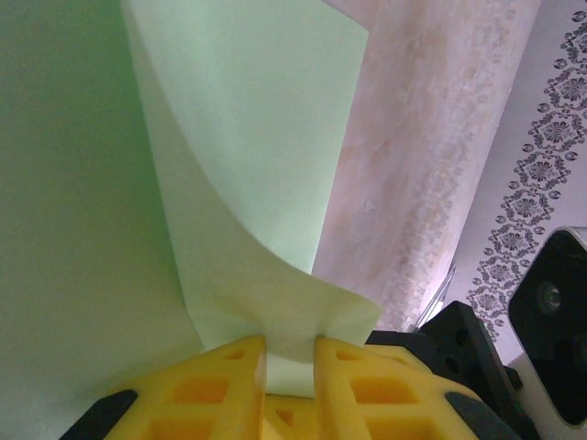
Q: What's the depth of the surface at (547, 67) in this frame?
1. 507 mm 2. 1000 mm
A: 1. 507 mm
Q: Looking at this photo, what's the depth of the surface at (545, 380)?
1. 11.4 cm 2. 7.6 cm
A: 1. 11.4 cm
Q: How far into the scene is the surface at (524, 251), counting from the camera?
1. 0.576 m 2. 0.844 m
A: 1. 0.576 m
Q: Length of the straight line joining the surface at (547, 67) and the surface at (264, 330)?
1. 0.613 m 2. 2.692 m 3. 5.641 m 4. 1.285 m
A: 1. 0.613 m
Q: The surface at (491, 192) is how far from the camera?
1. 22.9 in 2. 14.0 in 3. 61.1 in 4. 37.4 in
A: 1. 22.9 in
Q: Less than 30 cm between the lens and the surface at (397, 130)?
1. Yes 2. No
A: 1. Yes
